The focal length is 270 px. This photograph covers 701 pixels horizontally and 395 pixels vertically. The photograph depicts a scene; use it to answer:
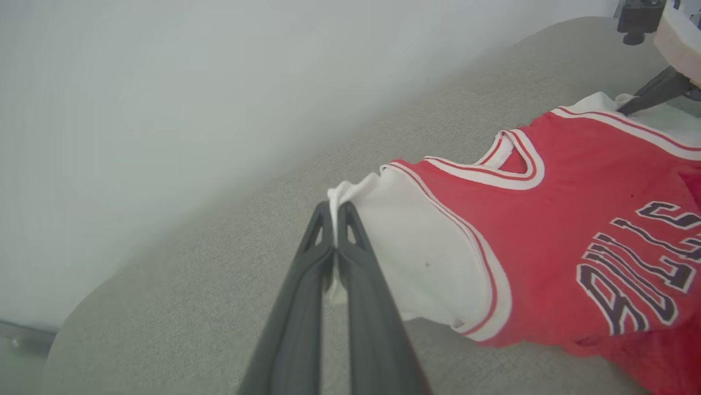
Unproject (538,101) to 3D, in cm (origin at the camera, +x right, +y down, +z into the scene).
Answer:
(26.1, -12.2, 36.2)

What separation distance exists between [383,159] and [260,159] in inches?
11.72

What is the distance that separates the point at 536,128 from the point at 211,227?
1.475 feet

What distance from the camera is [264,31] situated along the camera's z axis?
16.53 inches

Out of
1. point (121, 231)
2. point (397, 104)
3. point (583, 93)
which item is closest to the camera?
point (583, 93)

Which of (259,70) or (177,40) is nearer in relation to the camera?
(177,40)

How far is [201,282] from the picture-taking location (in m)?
0.32

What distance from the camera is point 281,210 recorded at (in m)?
0.36

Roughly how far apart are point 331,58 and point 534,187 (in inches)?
15.68

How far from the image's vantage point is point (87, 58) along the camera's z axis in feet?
1.10

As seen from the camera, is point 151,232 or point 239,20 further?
point 151,232

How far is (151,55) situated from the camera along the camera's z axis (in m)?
0.37

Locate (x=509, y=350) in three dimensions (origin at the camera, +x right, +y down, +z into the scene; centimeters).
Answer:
(12.3, 12.3, 20.1)

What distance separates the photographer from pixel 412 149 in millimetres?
361

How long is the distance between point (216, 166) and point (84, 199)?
0.716 ft

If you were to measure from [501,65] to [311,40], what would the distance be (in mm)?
330

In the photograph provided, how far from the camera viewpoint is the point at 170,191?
501 millimetres

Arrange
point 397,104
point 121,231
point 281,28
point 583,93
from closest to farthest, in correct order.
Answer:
point 583,93 → point 281,28 → point 121,231 → point 397,104

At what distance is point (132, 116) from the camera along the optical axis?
0.40 meters

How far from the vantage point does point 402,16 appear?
0.51 metres

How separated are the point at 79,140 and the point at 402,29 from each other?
585 mm

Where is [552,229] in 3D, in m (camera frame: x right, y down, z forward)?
(0.178, 0.034, 0.230)

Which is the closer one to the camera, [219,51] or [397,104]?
[219,51]
